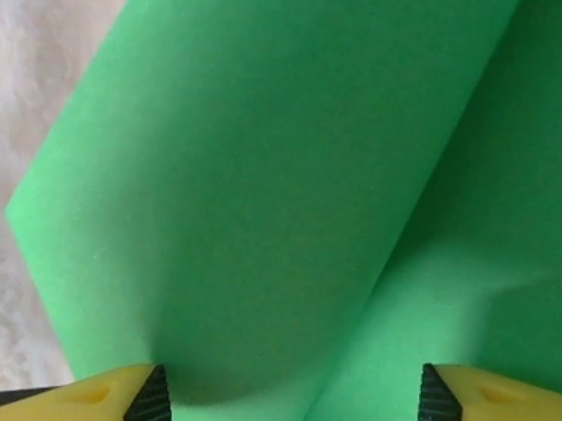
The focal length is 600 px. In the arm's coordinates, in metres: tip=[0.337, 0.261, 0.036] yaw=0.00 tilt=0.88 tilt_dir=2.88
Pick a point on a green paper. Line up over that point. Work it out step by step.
Green paper: pixel (211, 205)
Going straight down, the gripper lands at: (299, 391)
Gap right in the picture: about -0.004 m
Gap up in the picture: about 0.032 m
Picture right, in the arm's axes = (cos(yaw), sin(yaw)) = (cos(0.00), sin(0.00)) = (1.000, 0.000)
Picture up, in the arm's axes = (-sin(yaw), cos(yaw)) = (0.000, 1.000)
Move = gap right * picture right + gap up * picture up = -0.004 * (1.000, 0.000) + 0.032 * (0.000, 1.000) = (-0.004, 0.032) m
New position = tip + move = (0.337, 0.261) + (-0.004, 0.032) = (0.333, 0.293) m
Length of the move = sqrt((-0.004)^2 + 0.032^2) = 0.032 m
Lined up to begin with (within 0.02 m)? 0.032 >= 0.02, so no
